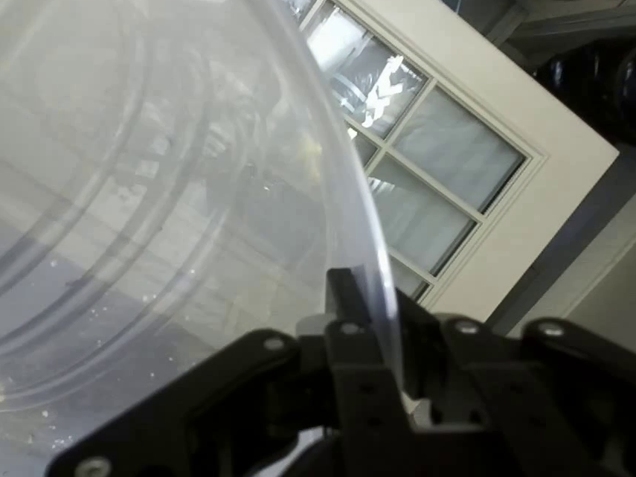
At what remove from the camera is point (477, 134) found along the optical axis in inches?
51.54

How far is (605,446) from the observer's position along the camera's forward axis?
111 millimetres

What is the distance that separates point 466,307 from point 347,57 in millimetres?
662

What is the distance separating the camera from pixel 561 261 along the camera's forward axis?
1.965m

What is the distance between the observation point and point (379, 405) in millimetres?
93

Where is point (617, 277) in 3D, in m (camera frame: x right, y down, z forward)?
(0.908, 0.118, 1.769)

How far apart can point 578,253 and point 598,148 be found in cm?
66.2

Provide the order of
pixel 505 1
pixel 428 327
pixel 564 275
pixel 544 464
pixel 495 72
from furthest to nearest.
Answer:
1. pixel 505 1
2. pixel 564 275
3. pixel 495 72
4. pixel 428 327
5. pixel 544 464

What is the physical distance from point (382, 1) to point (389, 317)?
1174 mm

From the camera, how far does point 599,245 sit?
6.165ft

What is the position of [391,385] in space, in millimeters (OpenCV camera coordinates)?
(13, 26, 99)

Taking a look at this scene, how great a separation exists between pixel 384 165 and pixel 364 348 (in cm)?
119.5

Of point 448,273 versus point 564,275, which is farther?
point 564,275

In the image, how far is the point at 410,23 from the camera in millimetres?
1208

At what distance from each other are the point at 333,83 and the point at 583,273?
3.714ft

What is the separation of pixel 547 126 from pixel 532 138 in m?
0.044

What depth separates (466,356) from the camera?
0.113 meters

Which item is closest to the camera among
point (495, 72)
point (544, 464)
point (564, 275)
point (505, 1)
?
point (544, 464)

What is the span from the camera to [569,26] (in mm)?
2260

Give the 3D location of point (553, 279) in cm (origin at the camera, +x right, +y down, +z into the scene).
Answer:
(79.6, 13.9, 195.2)

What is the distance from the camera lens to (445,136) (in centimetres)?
129.8

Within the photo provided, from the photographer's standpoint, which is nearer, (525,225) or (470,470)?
(470,470)

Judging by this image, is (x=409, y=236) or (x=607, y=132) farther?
(x=607, y=132)
